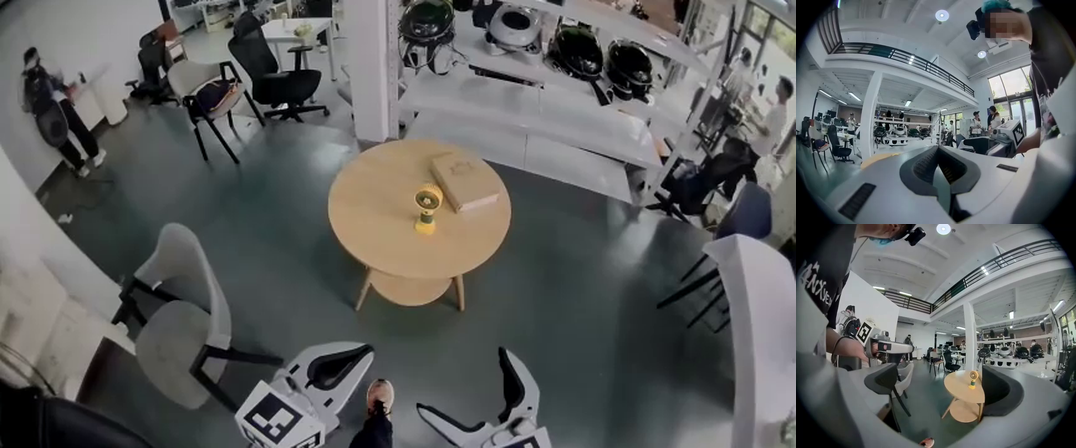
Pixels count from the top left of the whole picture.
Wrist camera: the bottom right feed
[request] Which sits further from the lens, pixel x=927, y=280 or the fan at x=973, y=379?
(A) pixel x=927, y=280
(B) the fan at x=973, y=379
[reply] A
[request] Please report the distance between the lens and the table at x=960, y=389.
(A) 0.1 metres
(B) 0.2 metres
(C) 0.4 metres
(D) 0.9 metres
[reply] C
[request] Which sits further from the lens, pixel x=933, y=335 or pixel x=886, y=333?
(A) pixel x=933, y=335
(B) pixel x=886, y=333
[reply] A
